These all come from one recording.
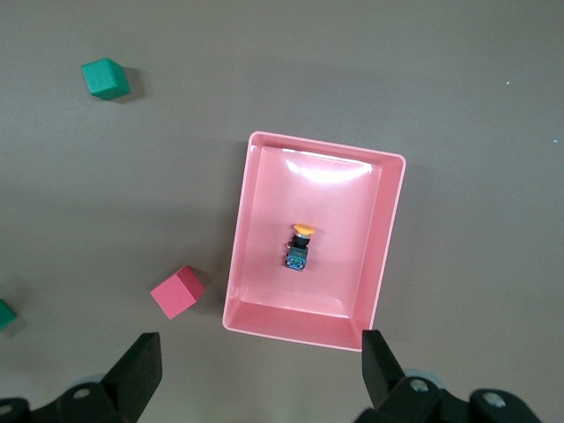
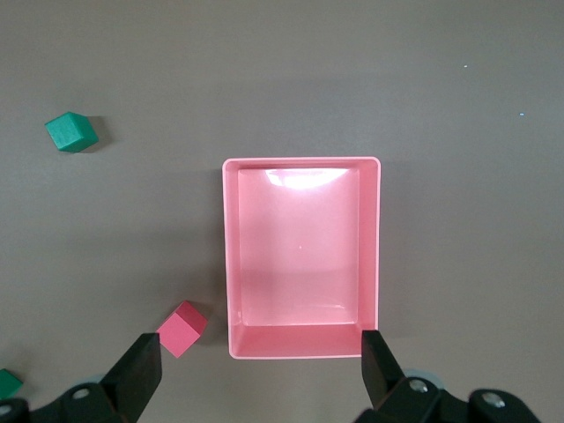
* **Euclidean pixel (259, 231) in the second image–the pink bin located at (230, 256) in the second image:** 9.4 cm.
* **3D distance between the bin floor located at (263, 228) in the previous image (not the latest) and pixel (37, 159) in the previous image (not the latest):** 44.2 cm.
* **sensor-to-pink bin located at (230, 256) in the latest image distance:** 54.8 cm.
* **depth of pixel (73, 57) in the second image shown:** 59.2 cm.
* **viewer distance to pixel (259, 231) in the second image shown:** 62.5 cm.
